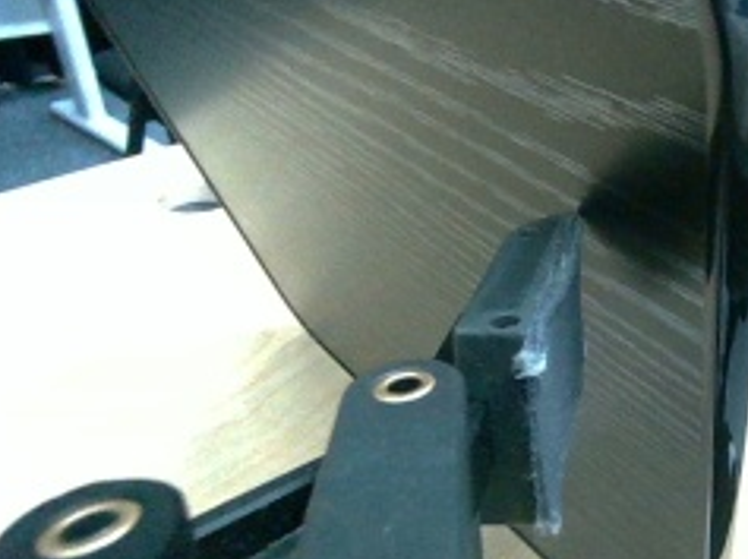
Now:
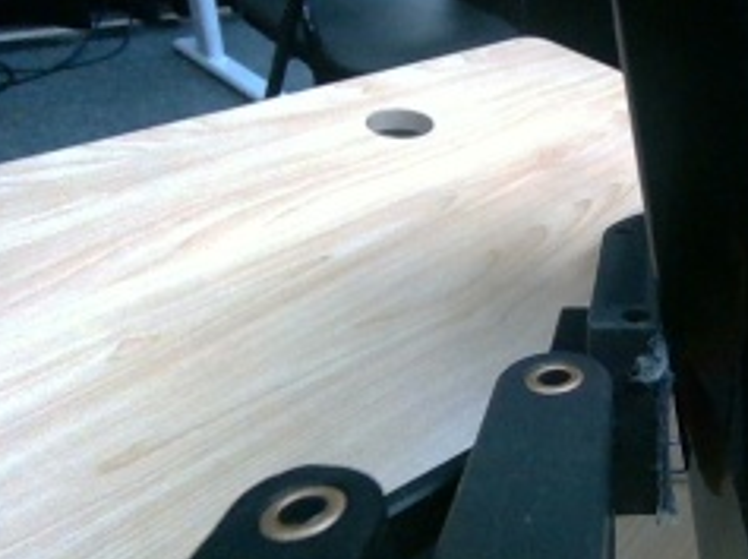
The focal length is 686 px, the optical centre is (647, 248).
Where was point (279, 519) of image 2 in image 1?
on the gripper
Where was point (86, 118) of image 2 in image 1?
out of view
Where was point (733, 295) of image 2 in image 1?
moved
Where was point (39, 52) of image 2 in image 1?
out of view
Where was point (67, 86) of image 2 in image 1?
out of view
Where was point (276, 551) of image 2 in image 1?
on the gripper
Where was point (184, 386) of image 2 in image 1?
out of view
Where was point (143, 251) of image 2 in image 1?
out of view
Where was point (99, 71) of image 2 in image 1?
out of view
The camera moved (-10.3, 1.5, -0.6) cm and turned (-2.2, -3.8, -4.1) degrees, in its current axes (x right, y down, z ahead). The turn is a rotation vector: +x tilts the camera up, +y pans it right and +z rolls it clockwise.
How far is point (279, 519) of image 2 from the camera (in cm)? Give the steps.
In image 1: it moves with the camera, so can't triangulate
Estimated depth ≈ 5.6 cm
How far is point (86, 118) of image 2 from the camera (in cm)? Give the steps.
In image 1: out of view, so can't triangulate
Estimated depth ≈ 146.4 cm
